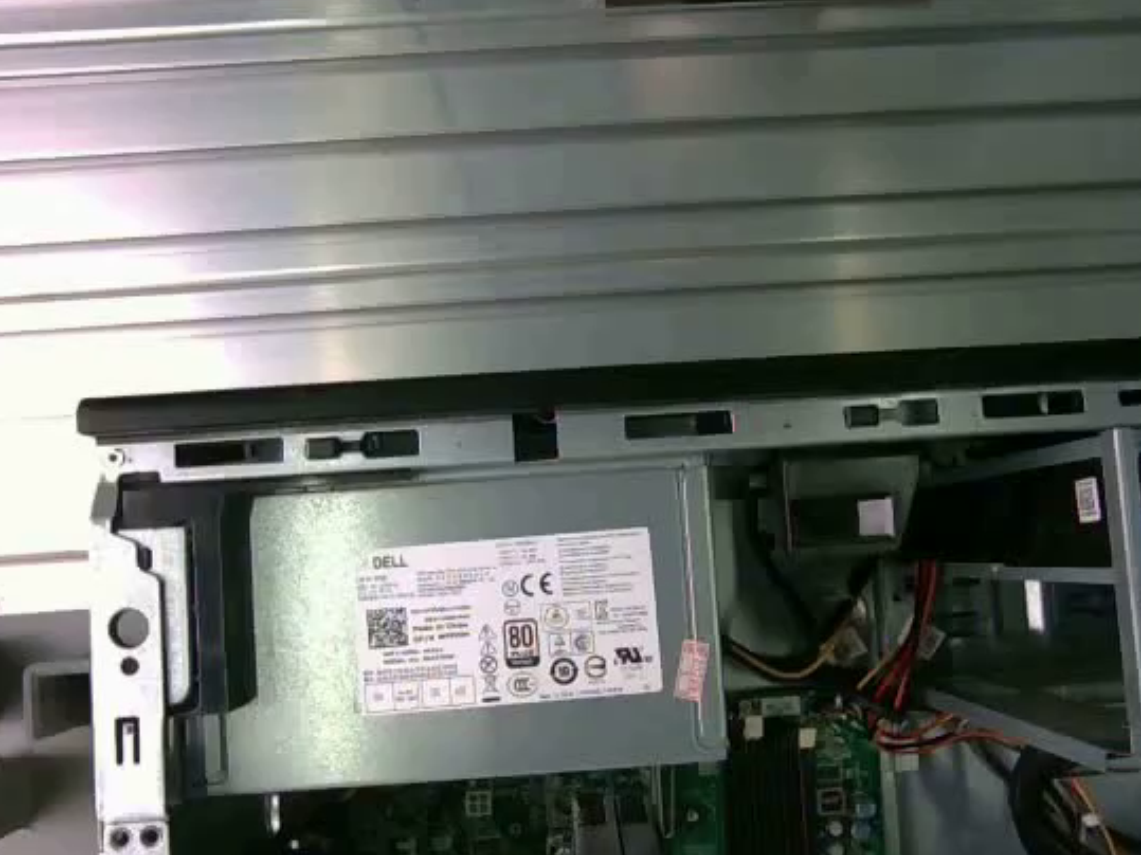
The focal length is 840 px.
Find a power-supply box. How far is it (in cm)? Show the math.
Location: (481, 629)
Endpoints: (255, 640), (713, 608)
Size in the image = sqrt((713 - 255)^2 + (640 - 608)^2) = 459 px
Actual size ≈ 11.8 cm
Distance from the camera = focal length * actual size / size in the image = 840 * 11.8 / 459 = 21.6 cm
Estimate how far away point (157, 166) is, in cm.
38.1
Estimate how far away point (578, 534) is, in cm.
21.7
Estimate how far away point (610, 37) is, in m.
0.388
